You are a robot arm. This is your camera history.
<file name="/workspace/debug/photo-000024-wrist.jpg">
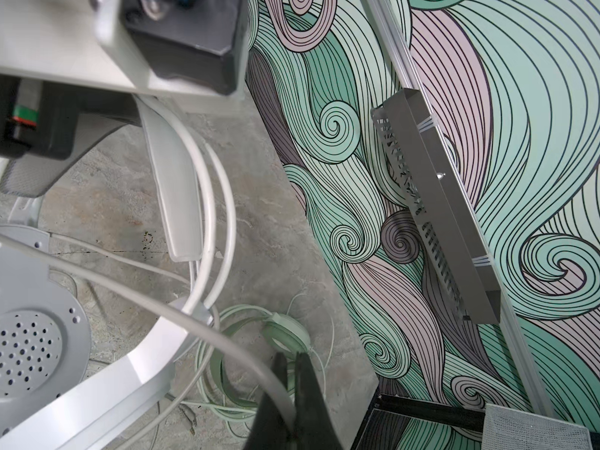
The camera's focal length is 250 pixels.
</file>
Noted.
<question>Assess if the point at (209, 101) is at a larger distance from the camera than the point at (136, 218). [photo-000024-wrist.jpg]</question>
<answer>no</answer>
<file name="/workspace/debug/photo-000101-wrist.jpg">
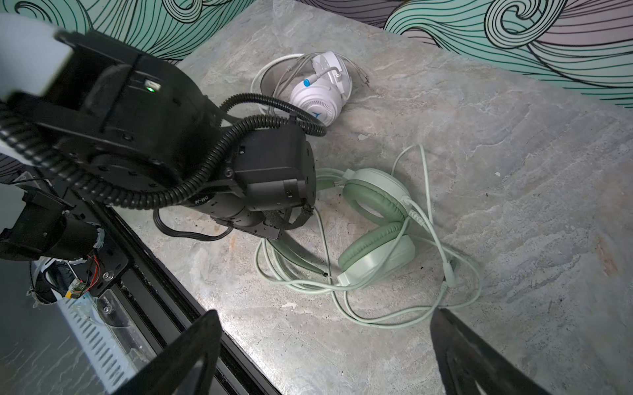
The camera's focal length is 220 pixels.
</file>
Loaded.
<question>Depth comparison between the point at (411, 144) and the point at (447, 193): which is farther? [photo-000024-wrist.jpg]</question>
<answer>the point at (447, 193)</answer>
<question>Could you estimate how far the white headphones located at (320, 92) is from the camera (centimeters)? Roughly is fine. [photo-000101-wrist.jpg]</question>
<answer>39 centimeters</answer>
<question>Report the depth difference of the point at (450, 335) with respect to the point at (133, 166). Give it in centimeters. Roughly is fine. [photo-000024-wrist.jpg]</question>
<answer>19 centimeters</answer>
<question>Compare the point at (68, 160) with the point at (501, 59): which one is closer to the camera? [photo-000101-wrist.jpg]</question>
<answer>the point at (68, 160)</answer>
